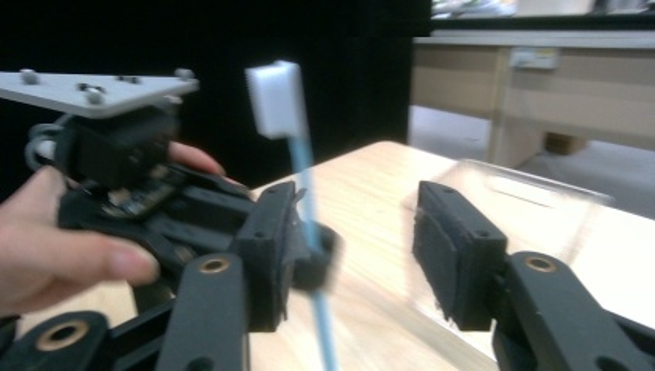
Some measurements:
viewer distance to the surface at (67, 144) (mm): 145
depth at the surface at (88, 254) (mm): 142
nearer item, the surface at (448, 110) vs the surface at (210, 334): surface at (210, 334)
